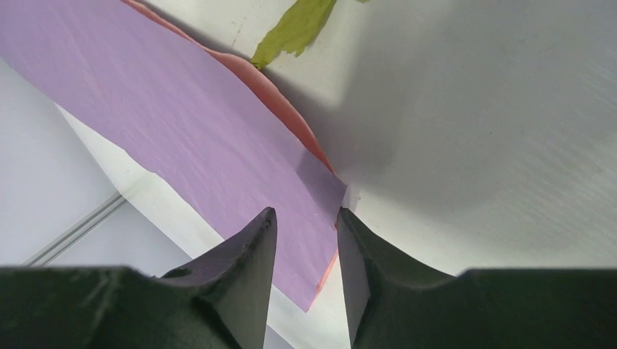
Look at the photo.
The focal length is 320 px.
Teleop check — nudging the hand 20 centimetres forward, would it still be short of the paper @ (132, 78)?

No

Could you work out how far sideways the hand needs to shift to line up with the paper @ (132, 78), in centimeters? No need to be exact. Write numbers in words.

Left by fourteen centimetres

